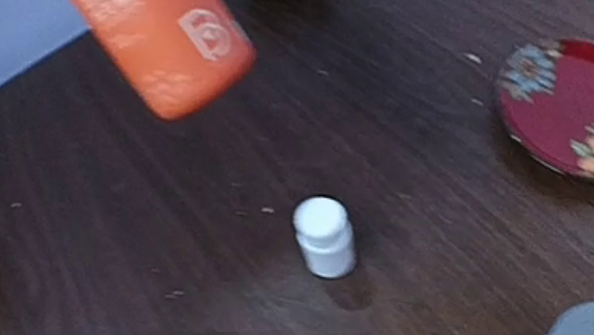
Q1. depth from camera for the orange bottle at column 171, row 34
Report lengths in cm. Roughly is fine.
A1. 21

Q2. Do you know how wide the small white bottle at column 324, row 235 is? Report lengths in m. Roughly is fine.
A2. 0.04

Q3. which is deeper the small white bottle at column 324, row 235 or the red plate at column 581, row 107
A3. red plate

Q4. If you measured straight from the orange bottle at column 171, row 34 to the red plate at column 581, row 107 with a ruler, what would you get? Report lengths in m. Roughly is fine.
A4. 0.36

